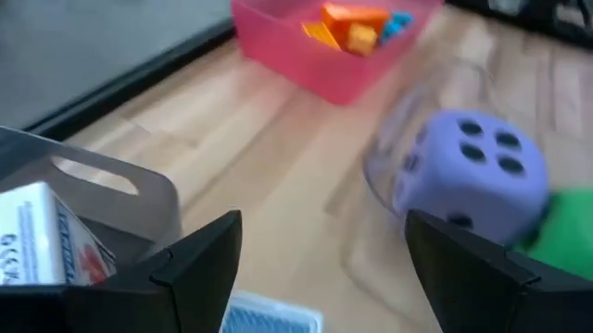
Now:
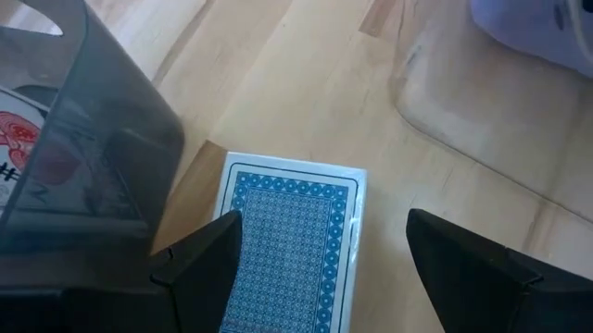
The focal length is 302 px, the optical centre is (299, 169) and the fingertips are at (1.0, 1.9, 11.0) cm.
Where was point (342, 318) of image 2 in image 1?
out of view
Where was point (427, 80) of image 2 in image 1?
[366, 252]
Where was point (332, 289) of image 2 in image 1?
out of view
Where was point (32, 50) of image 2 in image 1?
[109, 203]
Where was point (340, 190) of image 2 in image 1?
[304, 328]
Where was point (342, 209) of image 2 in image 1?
out of view
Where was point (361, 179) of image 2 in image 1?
[319, 322]
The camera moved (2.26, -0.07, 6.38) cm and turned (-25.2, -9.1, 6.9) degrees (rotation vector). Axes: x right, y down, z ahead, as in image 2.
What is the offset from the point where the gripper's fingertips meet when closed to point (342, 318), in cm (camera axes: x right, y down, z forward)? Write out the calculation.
Same point in image 1: out of view, so can't triangulate
Depth ≈ 11.8 cm
Right of the camera = (x − centre x) × depth ÷ focal length = (342 − 299) × 11.8 ÷ 302 = 1.7 cm
Down from the camera = (y − centre y) × depth ÷ focal length = (318 − 169) × 11.8 ÷ 302 = 5.8 cm
From the fingertips = (right, down, depth) − fingertips = (1.7, 5.8, 11.8) − (1.0, 1.9, 11.0) = (0.7, 3.9, 0.8) cm
Between the fingers? no
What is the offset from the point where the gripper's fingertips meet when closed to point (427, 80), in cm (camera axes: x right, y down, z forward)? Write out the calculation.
Same point in image 1: (366, 252)
Lens distortion: small, but the shift is too small to rely on once the turn is undone
Depth ≈ 15.7 cm
Right of the camera = (x − centre x) × depth ÷ focal length = (427 − 299) × 15.7 ÷ 302 = 6.7 cm
Down from the camera = (y − centre y) × depth ÷ focal length = (80 − 169) × 15.7 ÷ 302 = -4.6 cm
From the fingertips = (right, down, depth) − fingertips = (6.7, -4.6, 15.7) − (1.0, 1.9, 11.0) = (5.7, -6.5, 4.7) cm
Between the fingers? no
